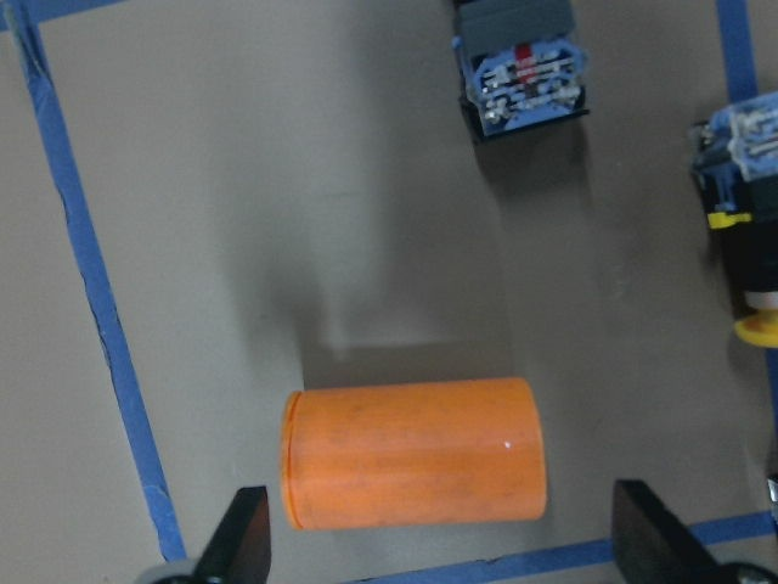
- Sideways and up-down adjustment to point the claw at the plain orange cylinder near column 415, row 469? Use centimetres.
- Left: 0.6 centimetres, then up: 0.4 centimetres.
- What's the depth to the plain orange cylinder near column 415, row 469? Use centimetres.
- 16.9 centimetres.
